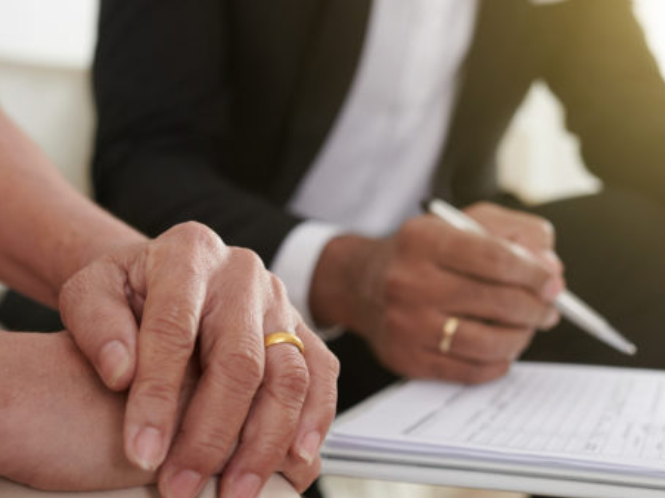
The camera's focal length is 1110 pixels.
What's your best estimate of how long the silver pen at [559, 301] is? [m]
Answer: Roughly 0.125m at its longest.
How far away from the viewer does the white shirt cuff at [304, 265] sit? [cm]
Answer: The depth is 59.3cm.
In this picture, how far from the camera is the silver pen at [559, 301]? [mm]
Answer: I'd estimate 536mm.
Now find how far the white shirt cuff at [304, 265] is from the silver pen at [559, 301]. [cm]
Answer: Estimated: 14.0cm.
